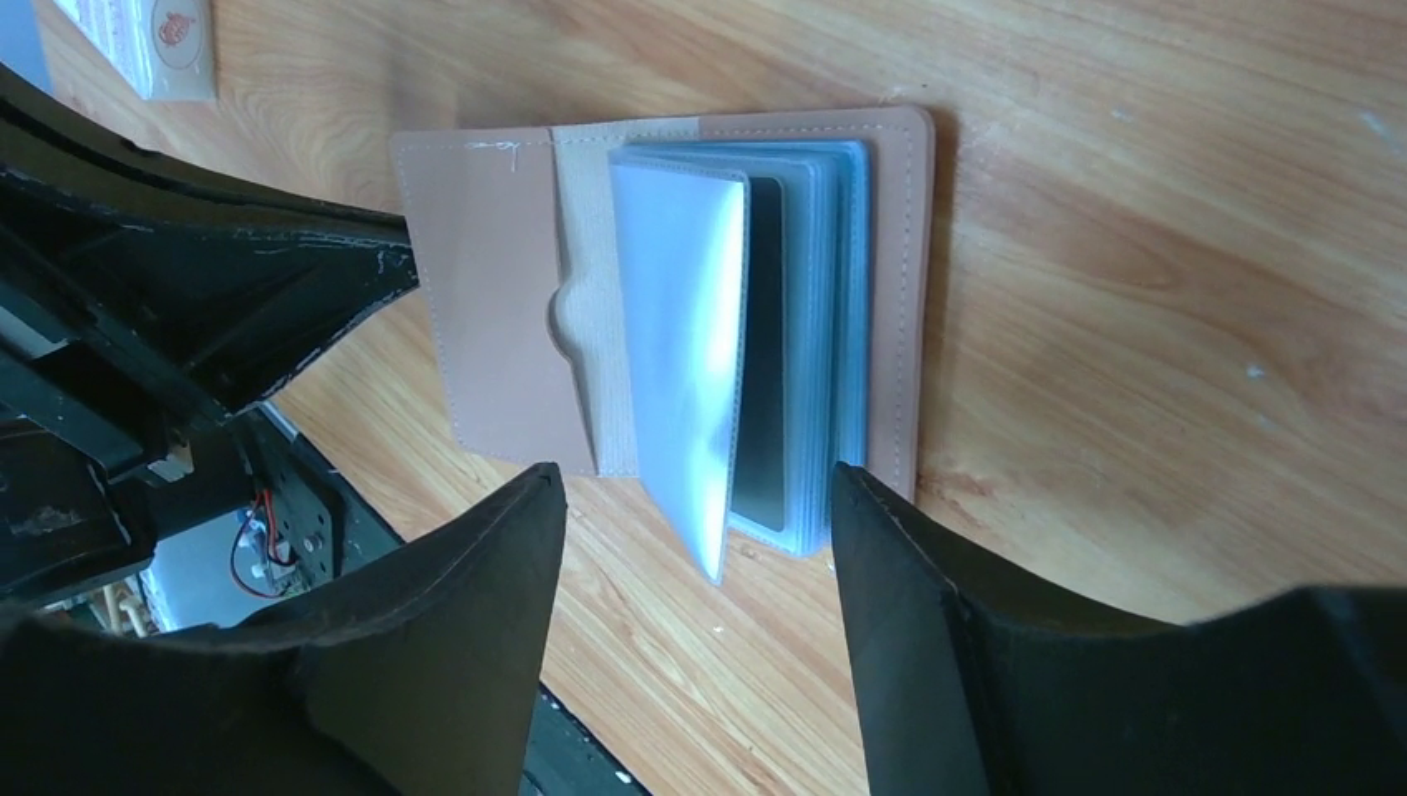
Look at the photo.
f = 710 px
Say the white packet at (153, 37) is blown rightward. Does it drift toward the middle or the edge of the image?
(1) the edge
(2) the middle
2
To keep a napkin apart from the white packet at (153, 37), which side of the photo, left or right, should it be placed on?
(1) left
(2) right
2
